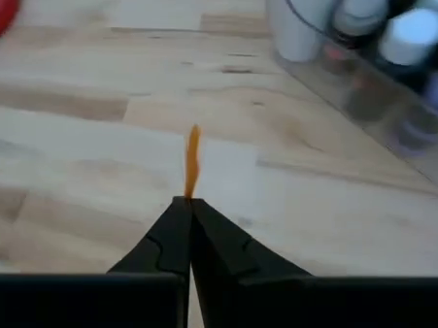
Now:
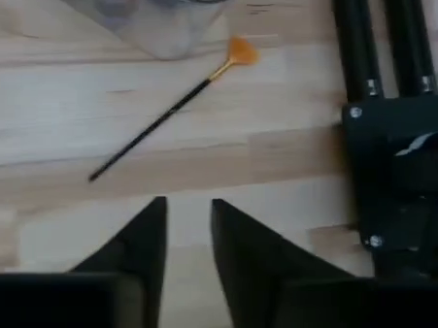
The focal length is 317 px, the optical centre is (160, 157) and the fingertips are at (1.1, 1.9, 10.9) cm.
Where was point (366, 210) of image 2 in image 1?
out of view
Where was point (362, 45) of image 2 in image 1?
out of view
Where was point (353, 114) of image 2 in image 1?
out of view
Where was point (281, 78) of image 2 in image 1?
out of view
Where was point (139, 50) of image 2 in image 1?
[428, 182]
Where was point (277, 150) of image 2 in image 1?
out of view
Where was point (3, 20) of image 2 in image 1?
[291, 131]
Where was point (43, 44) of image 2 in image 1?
[326, 158]
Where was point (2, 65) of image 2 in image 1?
[284, 169]
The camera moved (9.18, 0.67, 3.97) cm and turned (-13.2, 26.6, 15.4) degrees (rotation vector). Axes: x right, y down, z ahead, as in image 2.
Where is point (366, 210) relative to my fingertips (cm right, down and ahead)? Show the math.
In image 1: out of view, so can't triangulate
Estimated depth ~ 25.4 cm
Right of the camera ~ 16.7 cm
Down from the camera ~ 4.3 cm
From the fingertips = (right, down, depth) - fingertips = (16.7, 4.3, 25.4) - (1.1, 1.9, 10.9) = (15.6, 2.4, 14.5) cm
Would the fingertips close on that exact spot? no
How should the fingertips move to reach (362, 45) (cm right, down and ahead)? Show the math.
In image 1: out of view, so can't triangulate
Estimated depth ~ 27.7 cm
Right of the camera ~ 17.8 cm
Down from the camera ~ -9.9 cm
From the fingertips = (right, down, depth) - fingertips = (17.8, -9.9, 27.7) - (1.1, 1.9, 10.9) = (16.7, -11.8, 16.8) cm
Would the fingertips close on that exact spot? no
